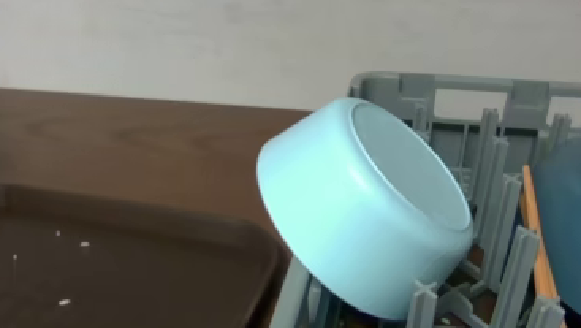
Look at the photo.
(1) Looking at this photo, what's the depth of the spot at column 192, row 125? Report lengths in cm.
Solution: 60.5 cm
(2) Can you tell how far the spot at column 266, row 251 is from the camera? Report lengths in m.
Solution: 0.387 m
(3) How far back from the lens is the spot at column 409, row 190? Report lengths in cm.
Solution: 22.6 cm
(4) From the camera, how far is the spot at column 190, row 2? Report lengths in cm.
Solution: 61.2 cm
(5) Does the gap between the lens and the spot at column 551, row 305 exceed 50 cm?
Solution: nope
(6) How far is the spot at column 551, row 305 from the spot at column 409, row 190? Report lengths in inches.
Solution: 3.0 in
